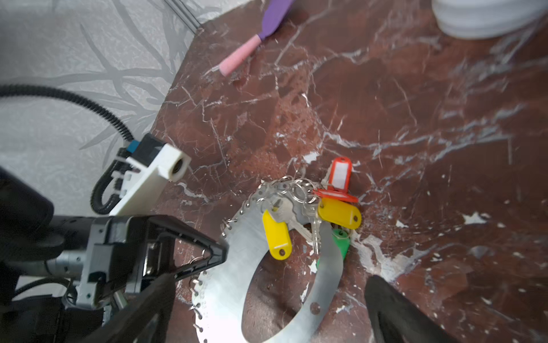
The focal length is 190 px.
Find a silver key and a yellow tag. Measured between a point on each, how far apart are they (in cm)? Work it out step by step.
Silver key: at (284, 215), depth: about 20.2 cm
Yellow tag: at (337, 212), depth: about 18.6 cm
Gap across the image: about 5.0 cm
Depth gap = 20.2 - 18.6 = 1.6 cm
Distance = sqrt(gap across the image^2 + depth gap^2) = sqrt(5.0^2 + 1.6^2) = 5.2 cm
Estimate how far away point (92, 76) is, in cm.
53.7
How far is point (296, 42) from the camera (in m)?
0.347
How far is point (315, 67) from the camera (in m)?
0.302
